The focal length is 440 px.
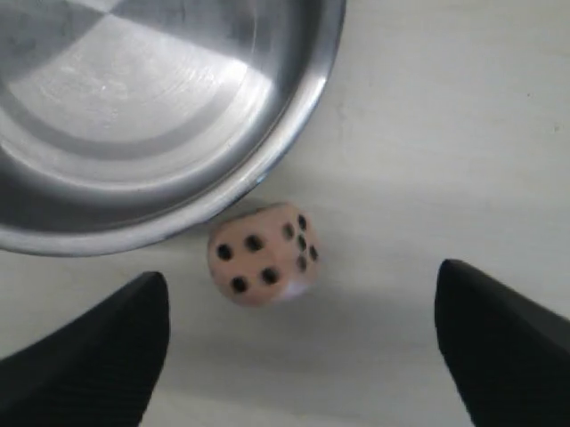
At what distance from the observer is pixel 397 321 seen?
7.37 inches

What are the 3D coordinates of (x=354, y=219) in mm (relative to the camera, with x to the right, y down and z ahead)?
(30, 10, 185)

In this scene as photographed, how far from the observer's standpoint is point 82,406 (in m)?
0.076

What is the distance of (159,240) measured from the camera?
0.148 metres

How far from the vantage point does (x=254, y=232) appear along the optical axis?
0.475ft

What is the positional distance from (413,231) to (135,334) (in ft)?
0.406

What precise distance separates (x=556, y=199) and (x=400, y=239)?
0.067m

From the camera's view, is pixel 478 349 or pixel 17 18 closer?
pixel 478 349

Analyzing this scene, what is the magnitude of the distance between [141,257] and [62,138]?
0.058 m

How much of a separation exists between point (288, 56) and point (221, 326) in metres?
0.115

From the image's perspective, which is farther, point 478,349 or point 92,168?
point 92,168

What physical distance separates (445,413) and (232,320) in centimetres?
10.0

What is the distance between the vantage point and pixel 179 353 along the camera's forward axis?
0.187 metres

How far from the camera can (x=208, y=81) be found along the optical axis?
0.181 meters

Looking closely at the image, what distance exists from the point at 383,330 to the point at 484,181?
0.076 meters

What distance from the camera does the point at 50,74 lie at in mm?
181

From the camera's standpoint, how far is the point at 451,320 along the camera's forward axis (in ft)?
0.362

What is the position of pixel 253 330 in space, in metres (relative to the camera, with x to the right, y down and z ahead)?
(-0.013, 0.057, 0.187)

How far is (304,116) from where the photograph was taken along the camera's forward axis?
0.147 meters

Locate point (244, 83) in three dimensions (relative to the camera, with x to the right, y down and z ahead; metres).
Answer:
(-0.016, -0.046, 0.181)
